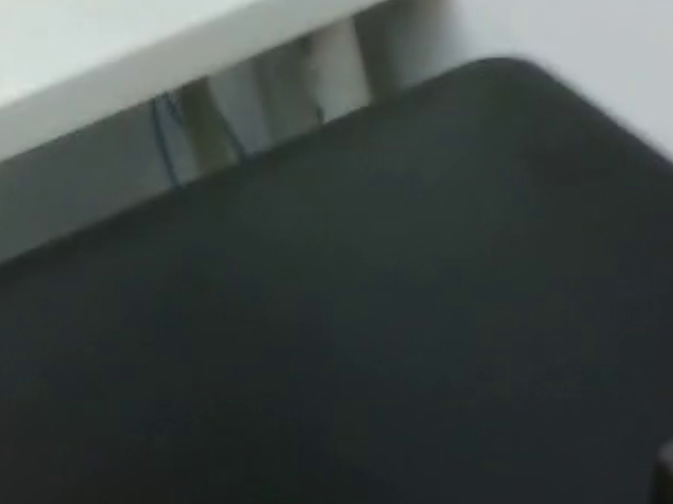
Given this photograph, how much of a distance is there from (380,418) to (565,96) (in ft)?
0.801

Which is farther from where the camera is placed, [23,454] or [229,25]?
[229,25]

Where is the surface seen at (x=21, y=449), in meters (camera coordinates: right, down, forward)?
(-0.142, 0.089, 0.602)

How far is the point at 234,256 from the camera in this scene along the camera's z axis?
27.03 inches

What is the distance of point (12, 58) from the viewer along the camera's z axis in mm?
811

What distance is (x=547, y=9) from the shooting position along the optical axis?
0.689 metres

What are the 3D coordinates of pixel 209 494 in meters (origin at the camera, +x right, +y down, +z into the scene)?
(-0.053, 0.101, 0.565)

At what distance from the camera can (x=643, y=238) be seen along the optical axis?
64.5cm

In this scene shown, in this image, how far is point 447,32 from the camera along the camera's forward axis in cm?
81.7

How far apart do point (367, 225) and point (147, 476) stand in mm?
184

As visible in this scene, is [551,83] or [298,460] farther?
[551,83]

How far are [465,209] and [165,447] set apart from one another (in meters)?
0.200

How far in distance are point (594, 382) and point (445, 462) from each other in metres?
0.074

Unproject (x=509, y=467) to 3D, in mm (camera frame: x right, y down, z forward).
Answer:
(68, 85, 551)

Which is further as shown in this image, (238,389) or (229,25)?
(229,25)

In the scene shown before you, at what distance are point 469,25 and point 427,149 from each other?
0.096m

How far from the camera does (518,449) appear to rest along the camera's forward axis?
0.558 m

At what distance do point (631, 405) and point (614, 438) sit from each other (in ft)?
0.062

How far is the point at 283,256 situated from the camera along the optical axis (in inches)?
26.78

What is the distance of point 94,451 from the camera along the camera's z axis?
0.593 metres

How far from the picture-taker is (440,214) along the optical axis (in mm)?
685
